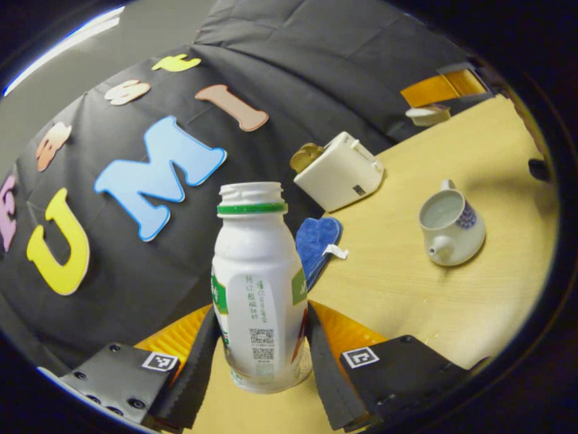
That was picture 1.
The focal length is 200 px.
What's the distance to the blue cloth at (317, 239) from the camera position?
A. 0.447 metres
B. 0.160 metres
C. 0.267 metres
A

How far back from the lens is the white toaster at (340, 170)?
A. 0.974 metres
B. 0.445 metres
B

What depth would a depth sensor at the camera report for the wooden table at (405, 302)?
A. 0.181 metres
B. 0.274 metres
A

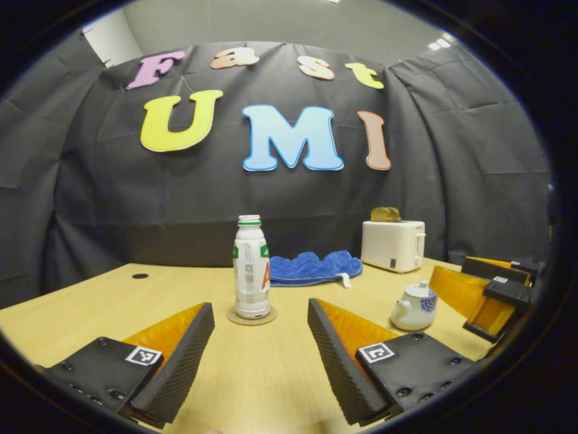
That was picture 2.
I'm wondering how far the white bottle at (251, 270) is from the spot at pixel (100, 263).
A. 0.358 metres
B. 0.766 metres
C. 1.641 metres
B

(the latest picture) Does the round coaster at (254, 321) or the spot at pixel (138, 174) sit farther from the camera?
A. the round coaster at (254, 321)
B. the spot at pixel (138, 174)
B

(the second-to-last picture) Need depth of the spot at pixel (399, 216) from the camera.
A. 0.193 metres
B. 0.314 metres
B

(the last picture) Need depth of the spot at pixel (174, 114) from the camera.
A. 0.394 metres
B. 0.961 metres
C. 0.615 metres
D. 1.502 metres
C

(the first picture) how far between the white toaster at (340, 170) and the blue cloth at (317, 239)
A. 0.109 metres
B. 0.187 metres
B

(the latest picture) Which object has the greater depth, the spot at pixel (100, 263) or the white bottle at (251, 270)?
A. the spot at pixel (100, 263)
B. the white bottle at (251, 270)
A

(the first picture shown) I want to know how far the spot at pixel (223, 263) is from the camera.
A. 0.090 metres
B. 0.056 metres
A

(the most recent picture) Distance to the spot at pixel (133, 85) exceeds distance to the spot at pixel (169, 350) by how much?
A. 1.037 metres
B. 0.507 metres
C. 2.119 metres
B

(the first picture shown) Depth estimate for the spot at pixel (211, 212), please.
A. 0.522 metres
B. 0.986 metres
A

